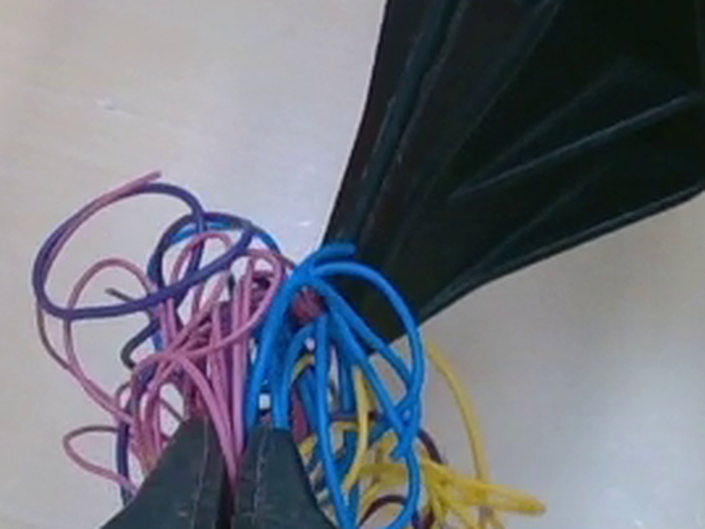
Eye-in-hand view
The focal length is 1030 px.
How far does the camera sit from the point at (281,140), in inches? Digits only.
13.5
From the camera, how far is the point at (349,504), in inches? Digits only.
6.5
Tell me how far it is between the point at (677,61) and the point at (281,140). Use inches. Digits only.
7.0
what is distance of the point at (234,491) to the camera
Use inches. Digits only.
4.5
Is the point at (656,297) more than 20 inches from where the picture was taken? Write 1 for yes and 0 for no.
0
